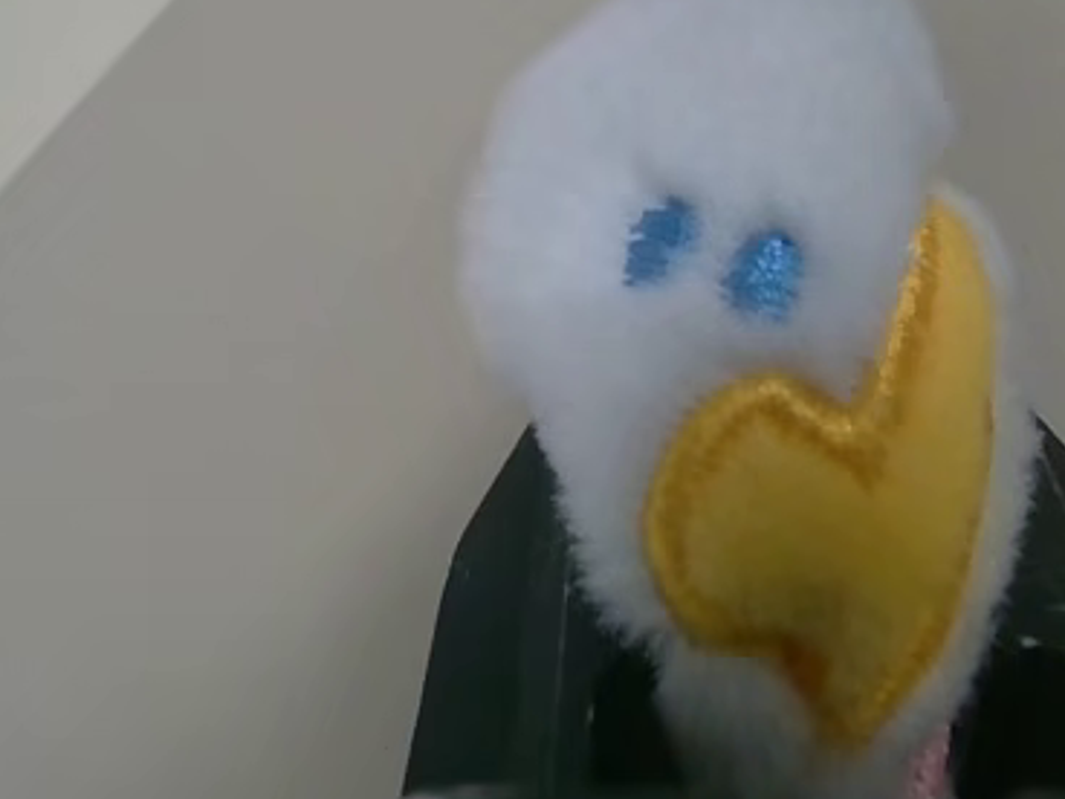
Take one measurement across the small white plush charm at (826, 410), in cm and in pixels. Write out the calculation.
True span ≈ 2.8 cm
Edge pixels: (563, 502), (1006, 349)
Span in pixels = √((1006 - 563)² + (502 - 349)²) = 469 px
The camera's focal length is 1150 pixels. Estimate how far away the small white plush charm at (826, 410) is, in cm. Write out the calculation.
Depth = focal length × true span / span in pixels = 1150 × 2.8 / 469 = 6.9 cm
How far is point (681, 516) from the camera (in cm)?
6.2
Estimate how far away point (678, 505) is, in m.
0.062
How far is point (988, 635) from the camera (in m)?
0.063
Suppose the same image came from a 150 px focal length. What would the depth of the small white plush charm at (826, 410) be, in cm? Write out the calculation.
Depth = focal length × true span / span in pixels = 150 × 2.8 / 469 = 0.9 cm
